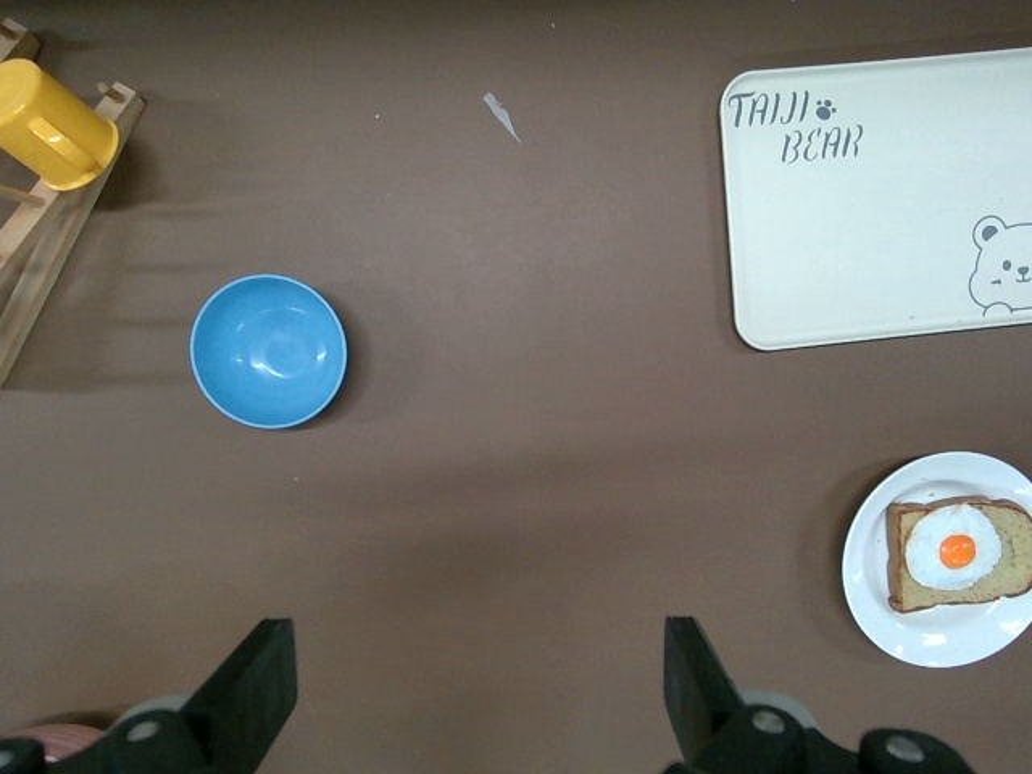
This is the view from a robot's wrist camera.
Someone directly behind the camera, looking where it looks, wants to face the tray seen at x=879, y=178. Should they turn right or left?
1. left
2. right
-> 2
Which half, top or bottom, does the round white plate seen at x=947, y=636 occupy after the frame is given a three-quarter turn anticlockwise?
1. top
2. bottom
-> 2
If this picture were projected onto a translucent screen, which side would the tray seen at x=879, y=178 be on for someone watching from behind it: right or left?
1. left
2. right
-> 1
